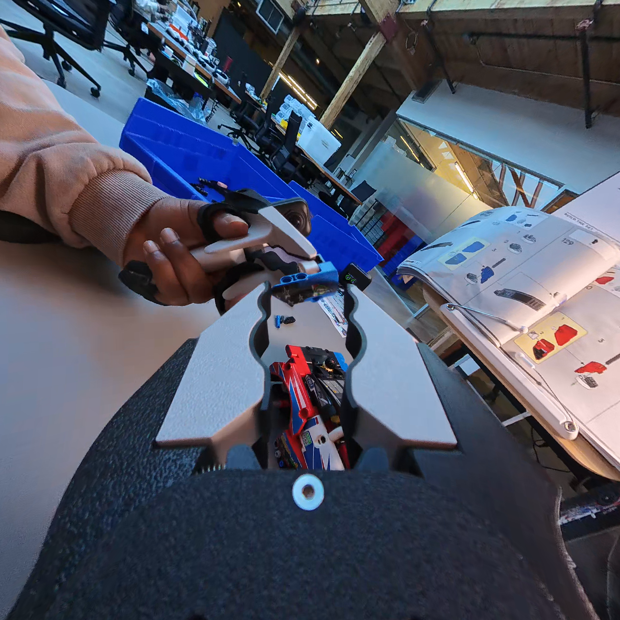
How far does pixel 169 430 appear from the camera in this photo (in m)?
0.06

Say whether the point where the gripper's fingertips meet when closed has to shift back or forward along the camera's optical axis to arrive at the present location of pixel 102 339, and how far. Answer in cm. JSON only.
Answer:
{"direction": "forward", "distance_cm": 5.6}

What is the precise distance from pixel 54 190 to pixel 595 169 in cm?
463.6

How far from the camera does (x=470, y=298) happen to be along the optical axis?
1.273ft

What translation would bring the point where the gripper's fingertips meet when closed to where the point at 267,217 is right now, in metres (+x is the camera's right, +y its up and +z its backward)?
(-0.030, 0.050, -0.028)

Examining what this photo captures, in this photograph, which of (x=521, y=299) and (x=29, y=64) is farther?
(x=29, y=64)

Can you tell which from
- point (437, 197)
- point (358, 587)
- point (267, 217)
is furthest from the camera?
point (437, 197)

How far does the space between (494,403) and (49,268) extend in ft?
13.87

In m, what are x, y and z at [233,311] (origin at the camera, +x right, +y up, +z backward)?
(-0.032, -0.001, -0.108)

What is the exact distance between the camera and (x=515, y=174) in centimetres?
374.0

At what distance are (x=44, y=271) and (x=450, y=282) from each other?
1.590 ft

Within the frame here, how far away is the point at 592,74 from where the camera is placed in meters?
3.05

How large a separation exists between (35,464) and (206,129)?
0.57 meters

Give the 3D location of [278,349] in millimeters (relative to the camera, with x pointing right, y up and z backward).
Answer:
(-41, -52, -336)

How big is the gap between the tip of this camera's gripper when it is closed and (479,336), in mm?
327

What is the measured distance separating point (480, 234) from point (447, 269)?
3.35 inches

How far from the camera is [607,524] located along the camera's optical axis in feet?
1.08

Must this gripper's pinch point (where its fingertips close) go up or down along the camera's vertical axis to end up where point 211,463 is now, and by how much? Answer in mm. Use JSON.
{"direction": "down", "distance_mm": 52}

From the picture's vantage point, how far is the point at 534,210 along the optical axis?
40.6 centimetres

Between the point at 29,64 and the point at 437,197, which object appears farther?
the point at 437,197

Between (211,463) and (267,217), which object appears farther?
(267,217)

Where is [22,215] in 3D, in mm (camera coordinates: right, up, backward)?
(-243, 80, -220)

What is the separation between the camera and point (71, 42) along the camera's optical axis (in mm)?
2756

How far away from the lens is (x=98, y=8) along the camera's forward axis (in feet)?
6.20

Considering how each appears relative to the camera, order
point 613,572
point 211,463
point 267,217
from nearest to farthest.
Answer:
point 211,463, point 267,217, point 613,572

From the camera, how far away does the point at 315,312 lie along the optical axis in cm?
48.2

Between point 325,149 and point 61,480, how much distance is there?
4874mm
